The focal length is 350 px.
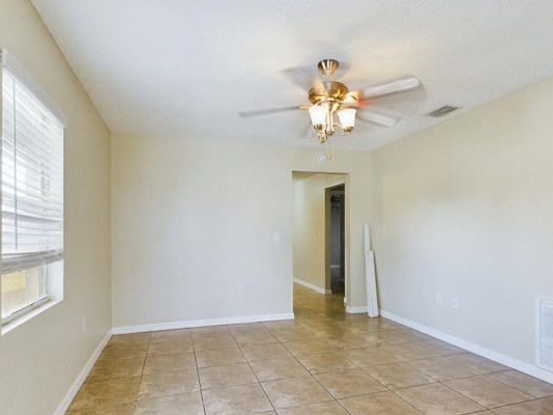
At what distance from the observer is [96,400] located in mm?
2511

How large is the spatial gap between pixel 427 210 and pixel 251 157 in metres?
2.34

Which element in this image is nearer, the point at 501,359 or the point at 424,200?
the point at 501,359

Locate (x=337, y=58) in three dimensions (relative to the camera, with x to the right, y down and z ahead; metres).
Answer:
(0.43, -1.03, 2.47)

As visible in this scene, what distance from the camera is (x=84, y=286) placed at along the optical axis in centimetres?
294

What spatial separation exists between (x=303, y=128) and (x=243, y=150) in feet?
3.38

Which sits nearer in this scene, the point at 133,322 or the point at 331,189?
the point at 133,322

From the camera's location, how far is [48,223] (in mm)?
2158

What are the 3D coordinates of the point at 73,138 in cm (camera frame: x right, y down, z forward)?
(-152, -51, 268)

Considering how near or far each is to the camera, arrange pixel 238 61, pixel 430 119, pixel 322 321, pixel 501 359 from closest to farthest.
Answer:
pixel 238 61 < pixel 501 359 < pixel 430 119 < pixel 322 321

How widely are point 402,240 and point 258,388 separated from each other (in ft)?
9.02

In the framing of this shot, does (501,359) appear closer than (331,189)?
Yes

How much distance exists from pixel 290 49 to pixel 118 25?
41.1 inches

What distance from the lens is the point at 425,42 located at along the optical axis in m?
2.27

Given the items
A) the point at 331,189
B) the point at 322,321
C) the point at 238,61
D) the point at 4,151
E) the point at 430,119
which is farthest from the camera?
the point at 331,189

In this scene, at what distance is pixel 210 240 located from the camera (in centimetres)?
458

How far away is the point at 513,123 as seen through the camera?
121 inches

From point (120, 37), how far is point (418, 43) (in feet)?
6.22

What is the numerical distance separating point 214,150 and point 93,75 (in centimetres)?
200

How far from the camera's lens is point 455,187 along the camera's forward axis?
3.69 m

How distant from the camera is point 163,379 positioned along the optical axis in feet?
9.47

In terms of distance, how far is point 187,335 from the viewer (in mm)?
4096

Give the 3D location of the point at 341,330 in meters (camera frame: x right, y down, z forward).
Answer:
(0.80, 1.52, 4.25)
